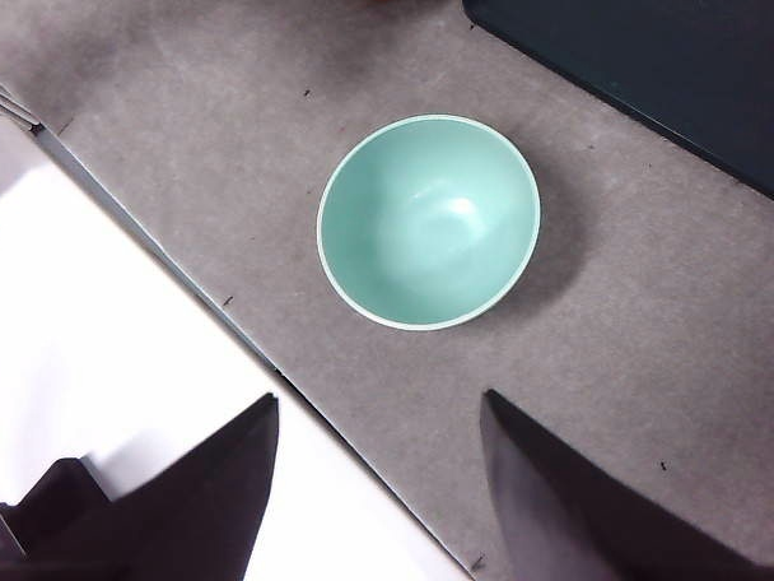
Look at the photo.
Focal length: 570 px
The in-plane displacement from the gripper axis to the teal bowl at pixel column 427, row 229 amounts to 3.1 centimetres to the right and 3.3 centimetres down.
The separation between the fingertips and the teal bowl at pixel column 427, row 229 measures 24.7 centimetres.
